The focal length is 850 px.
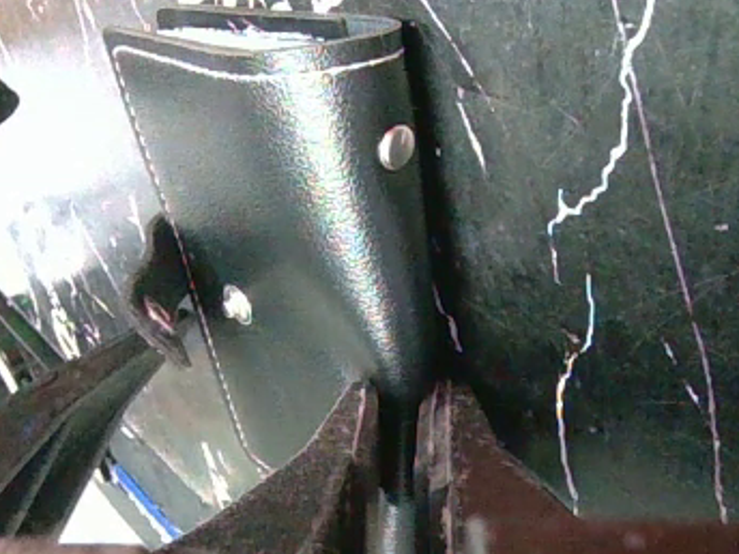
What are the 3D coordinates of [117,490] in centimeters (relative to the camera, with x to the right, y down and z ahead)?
(-13.7, 11.7, 47.4)

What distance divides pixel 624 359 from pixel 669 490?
0.83 inches

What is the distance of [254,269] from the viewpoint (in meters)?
0.15

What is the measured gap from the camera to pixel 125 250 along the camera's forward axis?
0.880 ft

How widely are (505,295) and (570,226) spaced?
0.02 metres

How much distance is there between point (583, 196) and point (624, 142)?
0.01m

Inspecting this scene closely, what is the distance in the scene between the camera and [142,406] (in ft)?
1.13

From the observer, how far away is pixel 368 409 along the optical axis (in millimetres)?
131

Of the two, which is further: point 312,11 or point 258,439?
point 258,439

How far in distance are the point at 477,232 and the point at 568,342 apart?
0.02 m

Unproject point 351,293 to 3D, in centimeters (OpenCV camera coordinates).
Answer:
(-0.3, 0.3, 13.2)

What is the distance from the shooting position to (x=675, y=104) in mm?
91

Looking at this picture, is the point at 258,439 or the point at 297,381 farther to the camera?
the point at 258,439

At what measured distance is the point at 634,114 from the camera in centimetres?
9.6

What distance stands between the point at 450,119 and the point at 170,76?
1.96 inches

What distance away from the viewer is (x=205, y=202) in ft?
0.52

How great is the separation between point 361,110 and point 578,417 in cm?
5.6

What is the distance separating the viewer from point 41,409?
175mm

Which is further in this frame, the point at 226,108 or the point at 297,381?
the point at 297,381

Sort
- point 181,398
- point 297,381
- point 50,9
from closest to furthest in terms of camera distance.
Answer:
1. point 297,381
2. point 50,9
3. point 181,398

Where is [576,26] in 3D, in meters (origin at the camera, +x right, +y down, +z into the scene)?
(0.024, -0.029, 0.097)

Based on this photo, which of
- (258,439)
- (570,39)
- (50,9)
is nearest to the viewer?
(570,39)

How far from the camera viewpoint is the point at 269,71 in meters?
0.12
